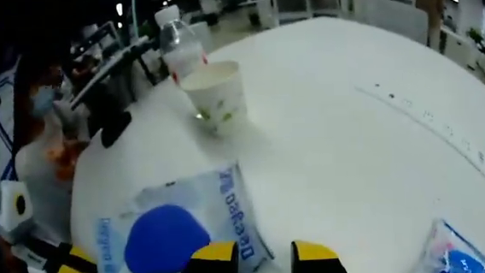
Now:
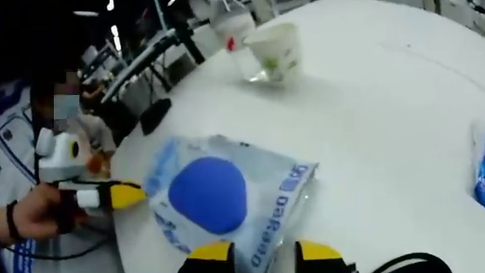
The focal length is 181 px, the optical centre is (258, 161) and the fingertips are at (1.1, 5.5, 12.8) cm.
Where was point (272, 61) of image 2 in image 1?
[205, 111]
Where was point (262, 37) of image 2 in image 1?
[197, 83]
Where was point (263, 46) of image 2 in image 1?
[197, 93]
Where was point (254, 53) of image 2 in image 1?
[189, 98]
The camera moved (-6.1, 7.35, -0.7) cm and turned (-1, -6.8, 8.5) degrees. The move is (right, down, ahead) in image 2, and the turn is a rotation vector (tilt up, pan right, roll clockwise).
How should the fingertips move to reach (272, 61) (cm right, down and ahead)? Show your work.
Match in image 1: (205, 111)
Lens distortion: too large to triangulate
Estimated depth ~ 20.1 cm
Right of the camera ~ 1.8 cm
Down from the camera ~ -12.5 cm
Offset = (right, down, depth) - fingertips = (1.8, -12.5, 20.1) - (1.1, 5.5, 12.8) = (0.7, -18.0, 7.3) cm
Between the fingers? no
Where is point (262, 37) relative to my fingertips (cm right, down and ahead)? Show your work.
Match in image 1: (197, 83)
Lens distortion: too large to triangulate
Estimated depth ~ 20.6 cm
Right of the camera ~ 0.5 cm
Down from the camera ~ -16.9 cm
Offset = (right, down, depth) - fingertips = (0.5, -16.9, 20.6) - (1.1, 5.5, 12.8) = (-0.6, -22.4, 7.8) cm
Between the fingers? no
